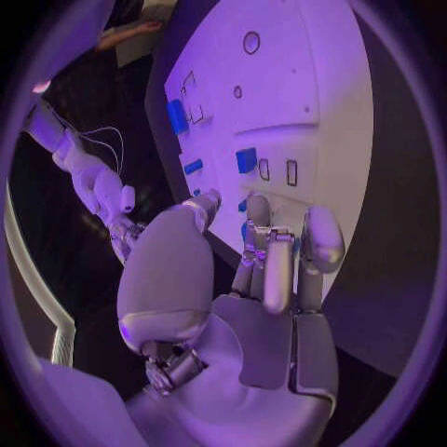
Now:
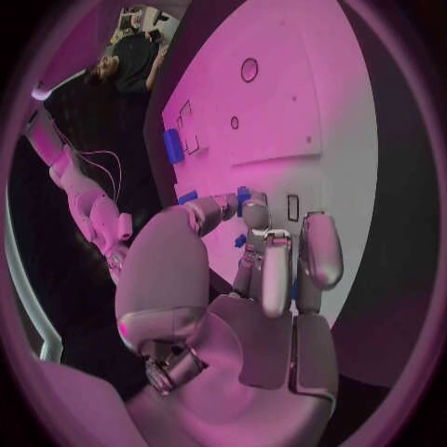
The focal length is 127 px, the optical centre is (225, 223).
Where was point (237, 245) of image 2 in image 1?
[242, 209]
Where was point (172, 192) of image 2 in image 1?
[177, 162]
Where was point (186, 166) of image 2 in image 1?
[191, 135]
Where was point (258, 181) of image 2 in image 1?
[260, 147]
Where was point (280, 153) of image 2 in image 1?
[280, 121]
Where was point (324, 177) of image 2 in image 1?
[321, 146]
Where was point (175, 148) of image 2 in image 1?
[179, 118]
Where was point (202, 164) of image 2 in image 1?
[206, 132]
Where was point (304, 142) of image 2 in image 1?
[302, 111]
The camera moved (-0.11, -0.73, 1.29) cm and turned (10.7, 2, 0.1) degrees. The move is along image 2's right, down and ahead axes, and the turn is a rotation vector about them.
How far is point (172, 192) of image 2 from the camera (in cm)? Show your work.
Same point in image 1: (177, 162)
Lens distortion: too large to triangulate
Estimated depth ≈ 37.6 cm
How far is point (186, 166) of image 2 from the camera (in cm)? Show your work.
Same point in image 1: (191, 135)
Lens distortion: too large to triangulate
Estimated depth ≈ 25.0 cm
